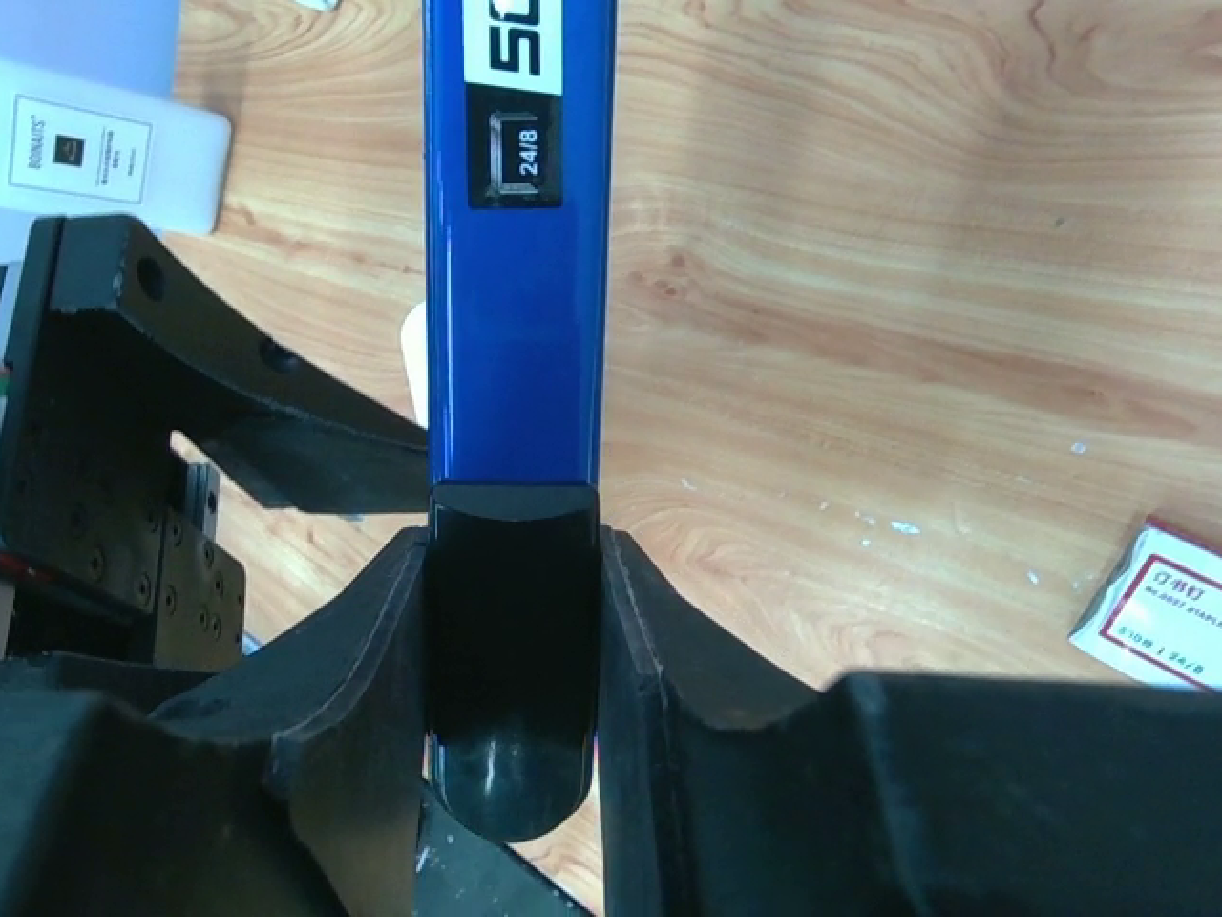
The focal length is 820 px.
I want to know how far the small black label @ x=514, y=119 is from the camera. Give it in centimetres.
~11 centimetres
